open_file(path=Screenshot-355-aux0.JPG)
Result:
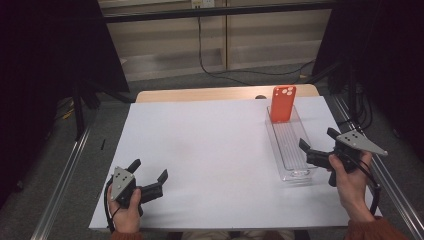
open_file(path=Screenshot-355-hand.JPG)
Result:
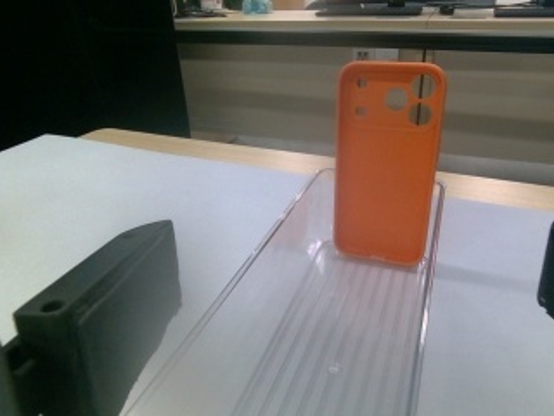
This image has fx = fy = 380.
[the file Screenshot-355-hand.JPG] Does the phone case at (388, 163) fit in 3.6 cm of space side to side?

No

